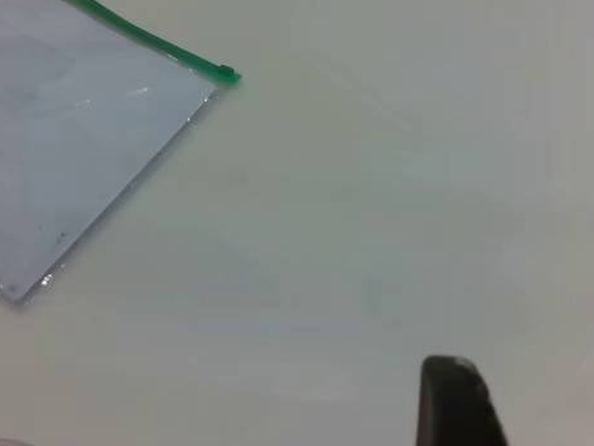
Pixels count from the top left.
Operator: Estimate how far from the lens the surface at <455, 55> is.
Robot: 61.5 centimetres.
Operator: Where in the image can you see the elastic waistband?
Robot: Not in this picture.
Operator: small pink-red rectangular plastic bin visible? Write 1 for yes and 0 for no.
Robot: 0
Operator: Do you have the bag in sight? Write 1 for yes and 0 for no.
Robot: 1
